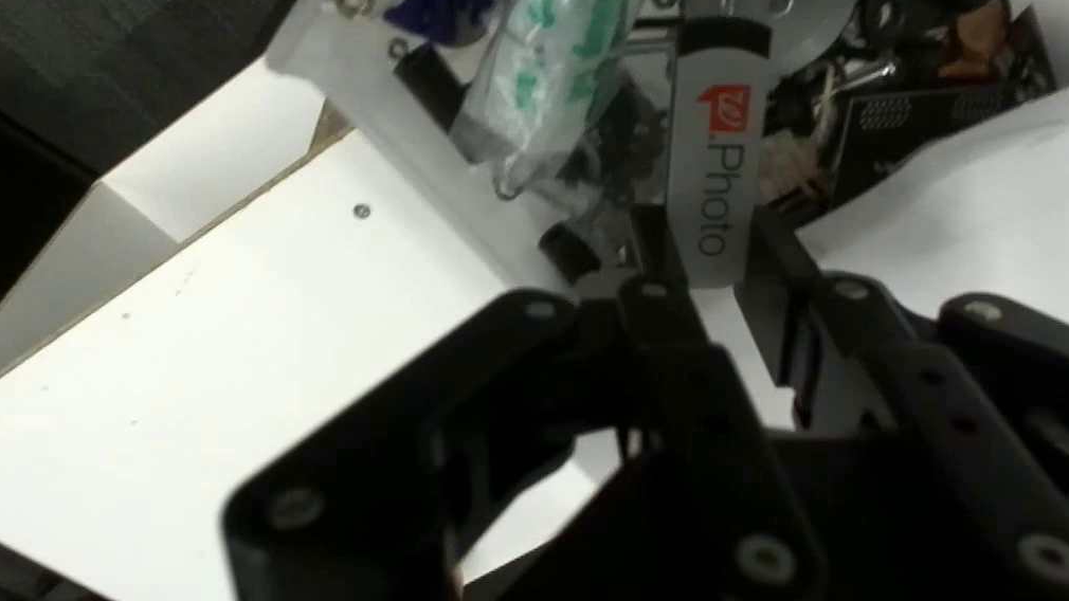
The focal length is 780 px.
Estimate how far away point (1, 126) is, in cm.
117.1
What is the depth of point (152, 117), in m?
1.209
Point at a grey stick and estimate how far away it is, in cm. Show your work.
Position in the image: (707, 211)
Opposite edges: (711, 288), (728, 18)
Size in pixels = √((728 - 711)² + (288 - 18)²) = 271 px
Real size ≈ 5.5 cm
Depth = focal length × real size / size in pixels = 780 × 5.5 / 271 = 15.8 cm
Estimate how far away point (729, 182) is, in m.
0.158
